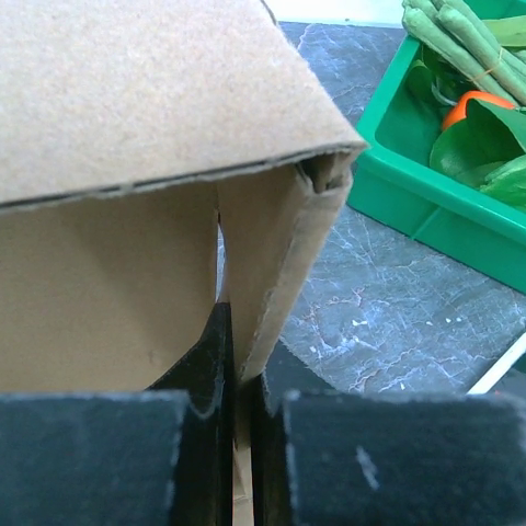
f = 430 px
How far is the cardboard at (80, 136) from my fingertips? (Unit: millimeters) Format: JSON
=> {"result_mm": 102}
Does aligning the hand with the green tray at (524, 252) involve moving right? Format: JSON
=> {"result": true}
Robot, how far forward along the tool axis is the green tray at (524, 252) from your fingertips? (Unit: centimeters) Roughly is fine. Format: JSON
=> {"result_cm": 8}
